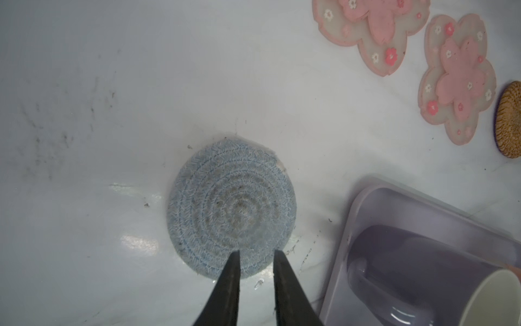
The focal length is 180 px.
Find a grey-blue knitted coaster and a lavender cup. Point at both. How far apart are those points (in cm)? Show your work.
Grey-blue knitted coaster: at (231, 208), depth ≈ 15.1 cm
Lavender cup: at (423, 268), depth ≈ 13.7 cm
Offset across the image ≈ 15.1 cm
Depth offset = 15.1 − 13.7 = 1.4 cm
Distance = √(offset across the image² + depth offset²) = √(15.1² + 1.4²) = 15.2 cm
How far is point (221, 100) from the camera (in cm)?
14.3
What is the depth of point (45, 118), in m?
0.112
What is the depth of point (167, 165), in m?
0.135
